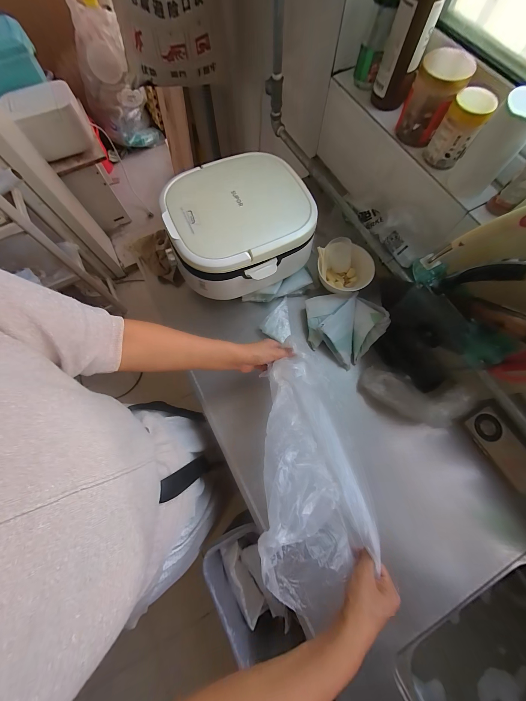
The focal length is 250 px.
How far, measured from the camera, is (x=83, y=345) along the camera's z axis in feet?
0.964

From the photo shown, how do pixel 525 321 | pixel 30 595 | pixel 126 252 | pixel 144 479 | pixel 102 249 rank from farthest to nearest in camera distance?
pixel 126 252 → pixel 102 249 → pixel 525 321 → pixel 144 479 → pixel 30 595

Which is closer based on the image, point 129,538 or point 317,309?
point 129,538

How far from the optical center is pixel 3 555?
0.145m

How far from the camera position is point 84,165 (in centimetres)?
126.8

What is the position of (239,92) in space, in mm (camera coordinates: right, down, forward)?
(-80, -901, 879)

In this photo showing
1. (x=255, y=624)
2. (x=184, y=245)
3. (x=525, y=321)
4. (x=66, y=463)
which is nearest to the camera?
(x=66, y=463)

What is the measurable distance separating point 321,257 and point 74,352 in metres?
0.530

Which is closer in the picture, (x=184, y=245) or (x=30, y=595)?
(x=30, y=595)

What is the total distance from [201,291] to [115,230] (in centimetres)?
152.2

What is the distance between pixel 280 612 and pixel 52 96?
2.098m

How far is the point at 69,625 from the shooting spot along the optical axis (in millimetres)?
159

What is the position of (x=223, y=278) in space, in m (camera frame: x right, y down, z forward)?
(-0.083, -0.150, 0.525)

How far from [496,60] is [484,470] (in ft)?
2.534

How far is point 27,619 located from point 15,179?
1.348 meters

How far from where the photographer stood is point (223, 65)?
77.2cm

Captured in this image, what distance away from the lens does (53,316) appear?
25.6cm

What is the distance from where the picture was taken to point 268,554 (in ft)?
1.056

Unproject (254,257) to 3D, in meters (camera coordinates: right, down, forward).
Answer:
(-0.018, -0.186, 0.506)

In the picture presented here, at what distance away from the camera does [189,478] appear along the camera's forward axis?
0.426 metres

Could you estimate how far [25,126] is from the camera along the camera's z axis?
1.122 metres

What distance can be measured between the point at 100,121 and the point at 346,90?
6.660 feet

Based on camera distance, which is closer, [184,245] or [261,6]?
[184,245]
